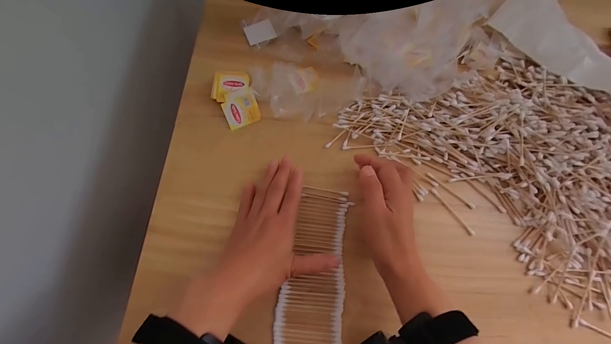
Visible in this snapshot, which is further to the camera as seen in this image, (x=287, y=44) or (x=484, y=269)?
(x=287, y=44)

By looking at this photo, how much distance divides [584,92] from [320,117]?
1.258 feet

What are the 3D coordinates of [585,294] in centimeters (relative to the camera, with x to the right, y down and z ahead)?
(32.5, 14.2, 32.4)

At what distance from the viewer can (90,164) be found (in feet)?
1.46

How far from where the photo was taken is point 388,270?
25.8 cm

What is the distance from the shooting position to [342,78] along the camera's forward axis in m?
0.41

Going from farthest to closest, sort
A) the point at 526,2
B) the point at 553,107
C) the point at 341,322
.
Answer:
the point at 526,2
the point at 553,107
the point at 341,322

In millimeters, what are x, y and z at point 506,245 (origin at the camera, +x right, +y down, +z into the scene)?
(248, 91, 345)

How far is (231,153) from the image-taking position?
361 mm

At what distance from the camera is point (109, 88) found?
1.566 feet

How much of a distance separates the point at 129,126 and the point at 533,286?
68.0 centimetres

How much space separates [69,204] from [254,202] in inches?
11.86

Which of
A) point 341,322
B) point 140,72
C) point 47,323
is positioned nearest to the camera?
point 341,322

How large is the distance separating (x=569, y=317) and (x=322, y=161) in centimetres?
33.6

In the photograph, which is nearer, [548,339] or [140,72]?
[548,339]

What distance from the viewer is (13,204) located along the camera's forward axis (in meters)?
0.30

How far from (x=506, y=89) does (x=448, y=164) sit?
16.2 centimetres

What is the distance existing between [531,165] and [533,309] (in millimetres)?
171

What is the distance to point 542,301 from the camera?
0.32 m

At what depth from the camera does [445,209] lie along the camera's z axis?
0.35 meters

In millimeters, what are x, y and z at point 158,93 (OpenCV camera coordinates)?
(-328, -174, 621)

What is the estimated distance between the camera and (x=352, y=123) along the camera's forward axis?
37.9cm
